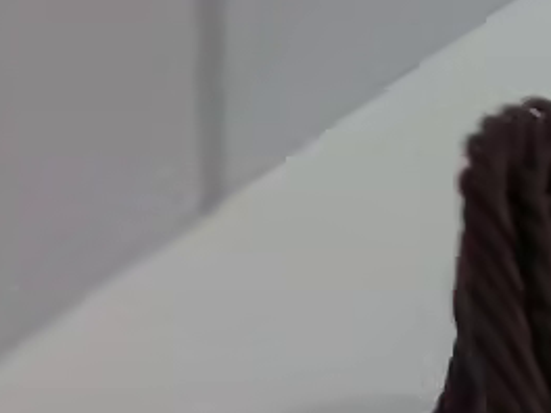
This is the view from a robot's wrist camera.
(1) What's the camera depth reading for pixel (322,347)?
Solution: 0.436 m
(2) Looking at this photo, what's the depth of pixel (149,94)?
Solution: 0.410 m
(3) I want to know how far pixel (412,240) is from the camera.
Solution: 0.472 m
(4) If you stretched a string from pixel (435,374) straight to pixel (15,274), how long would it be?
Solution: 0.141 m
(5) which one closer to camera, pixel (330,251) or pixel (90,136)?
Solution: pixel (90,136)
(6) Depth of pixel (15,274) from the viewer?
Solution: 0.413 m
